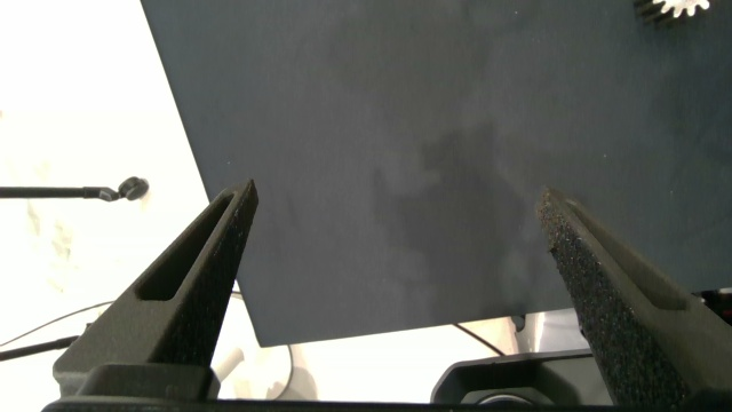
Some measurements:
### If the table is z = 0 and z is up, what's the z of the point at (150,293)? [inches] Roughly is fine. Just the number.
11

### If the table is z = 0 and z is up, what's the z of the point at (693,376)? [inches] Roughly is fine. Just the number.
11

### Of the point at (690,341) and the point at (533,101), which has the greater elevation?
point at (690,341)

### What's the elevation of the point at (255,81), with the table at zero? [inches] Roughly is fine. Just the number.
0

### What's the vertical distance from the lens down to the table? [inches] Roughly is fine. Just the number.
13

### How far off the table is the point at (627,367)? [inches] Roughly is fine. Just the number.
10

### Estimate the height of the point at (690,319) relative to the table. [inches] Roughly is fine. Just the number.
10

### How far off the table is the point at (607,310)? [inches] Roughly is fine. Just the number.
10

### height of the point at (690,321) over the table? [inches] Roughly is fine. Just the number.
10

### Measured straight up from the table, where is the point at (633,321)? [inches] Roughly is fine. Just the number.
10

